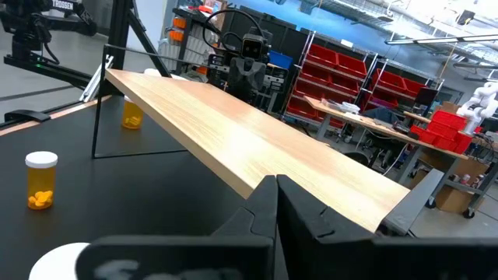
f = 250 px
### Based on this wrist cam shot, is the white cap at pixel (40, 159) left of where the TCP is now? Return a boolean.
True

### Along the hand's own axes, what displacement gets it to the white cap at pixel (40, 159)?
Left 23.3 cm; down 5.6 cm; forward 14.6 cm

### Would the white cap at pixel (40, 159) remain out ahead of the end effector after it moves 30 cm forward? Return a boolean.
False

